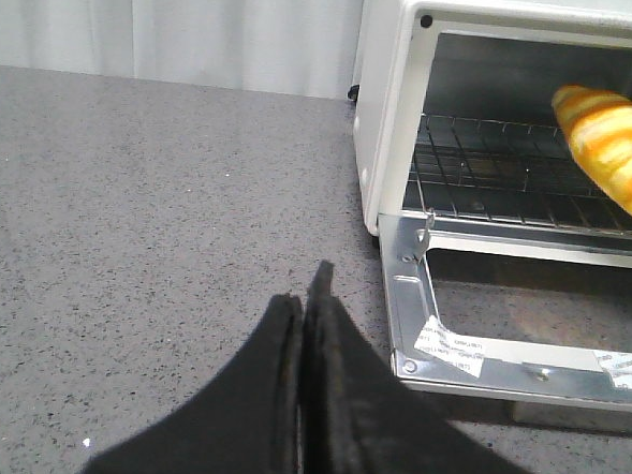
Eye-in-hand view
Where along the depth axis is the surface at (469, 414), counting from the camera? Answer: 0.315 metres
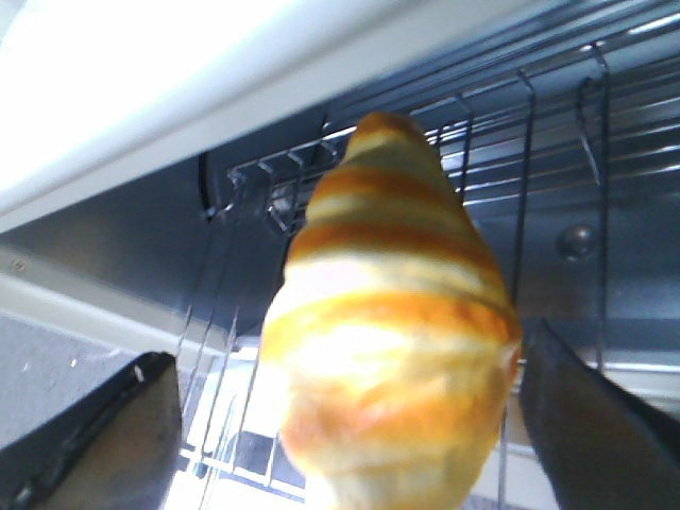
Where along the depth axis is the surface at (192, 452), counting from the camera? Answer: 0.277 metres
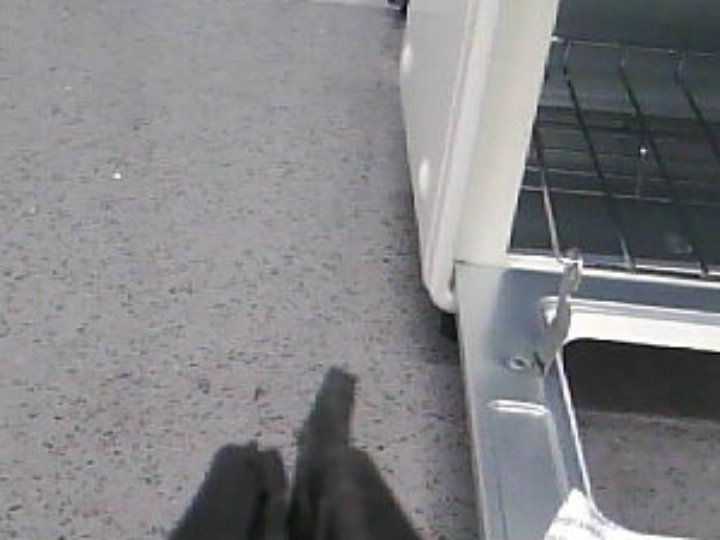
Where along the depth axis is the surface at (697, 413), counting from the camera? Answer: 0.425 metres
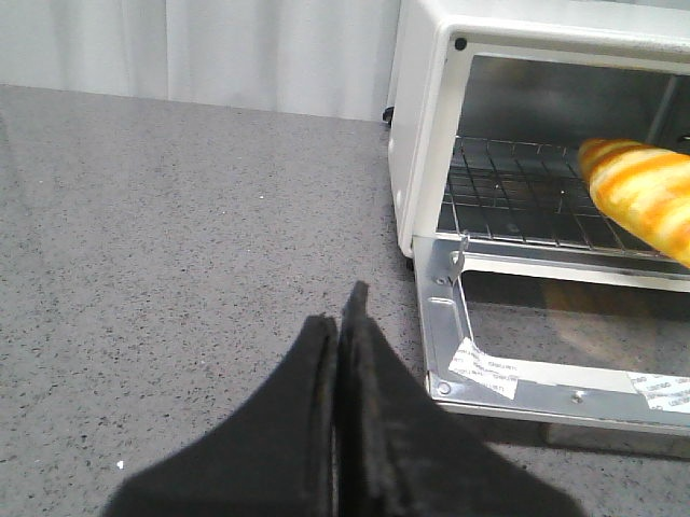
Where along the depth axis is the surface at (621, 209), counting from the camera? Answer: 0.373 metres
